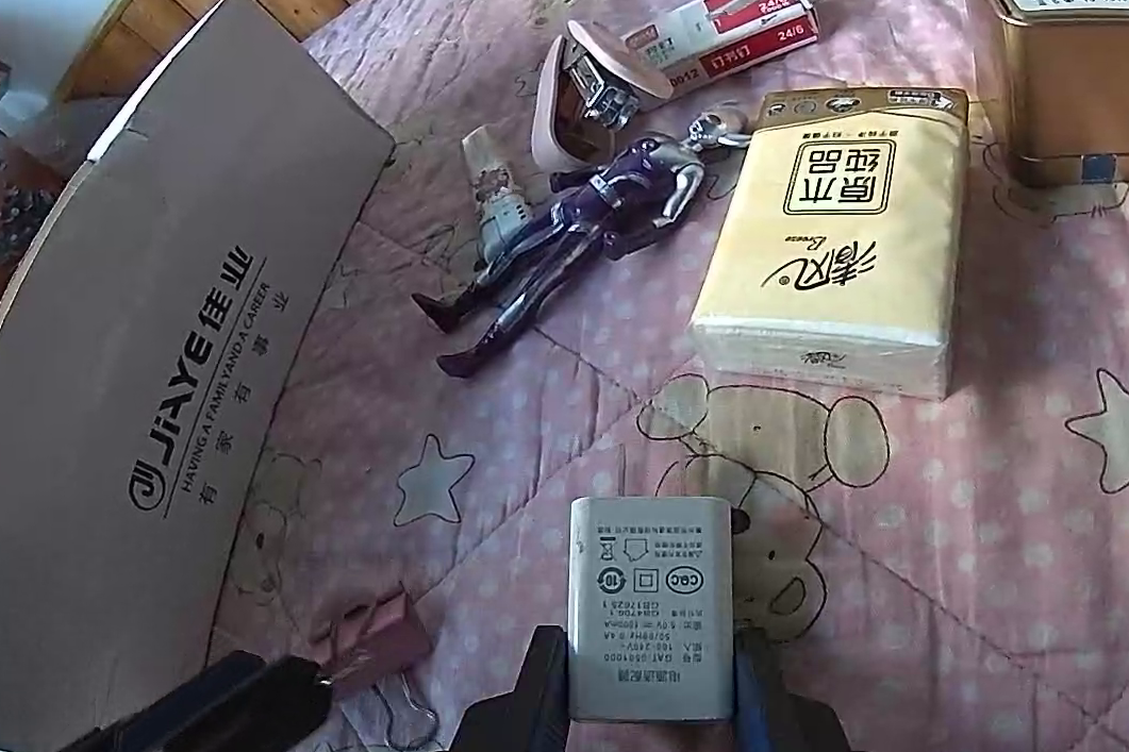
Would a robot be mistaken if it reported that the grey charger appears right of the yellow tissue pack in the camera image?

Yes

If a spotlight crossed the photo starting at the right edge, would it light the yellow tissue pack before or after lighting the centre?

Before

